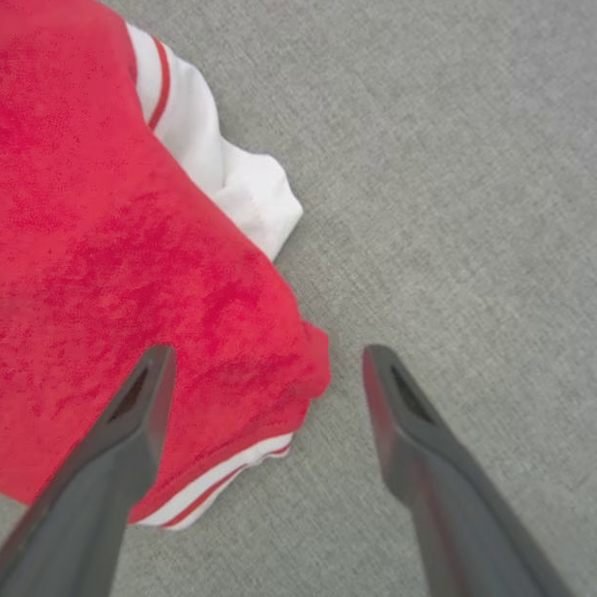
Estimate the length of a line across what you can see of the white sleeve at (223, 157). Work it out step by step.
True size ≈ 7.6 cm
Edge pixels: (135, 57), (289, 233)
Size in pixels = sqrt((289 - 135)^2 + (233 - 57)^2) = 234 px
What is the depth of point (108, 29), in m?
0.148
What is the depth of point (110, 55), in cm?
14.6
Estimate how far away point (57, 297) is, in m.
0.139
